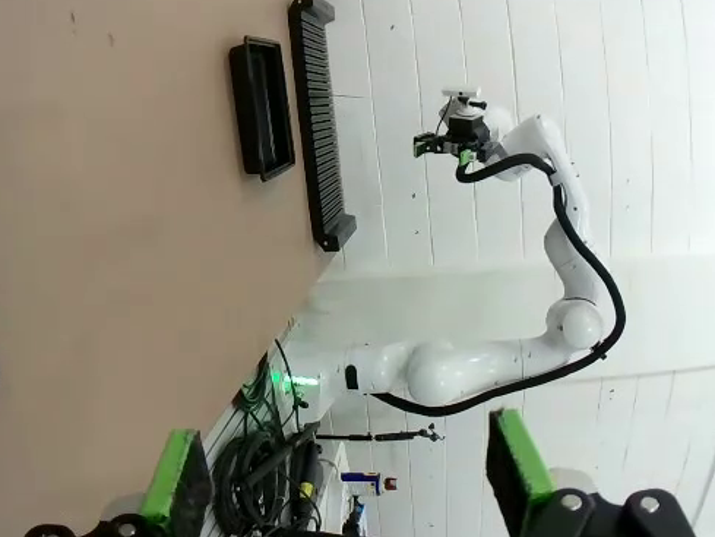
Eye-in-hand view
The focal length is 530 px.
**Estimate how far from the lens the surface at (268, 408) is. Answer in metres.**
It's roughly 1.06 meters from the lens.

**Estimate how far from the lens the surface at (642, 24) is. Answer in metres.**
It's roughly 1.74 meters from the lens.

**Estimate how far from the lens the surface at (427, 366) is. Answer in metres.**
It's roughly 1.09 meters from the lens.

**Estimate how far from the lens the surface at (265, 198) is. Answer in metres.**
It's roughly 0.74 meters from the lens.

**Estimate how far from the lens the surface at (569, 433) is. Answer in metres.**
It's roughly 2.28 meters from the lens.

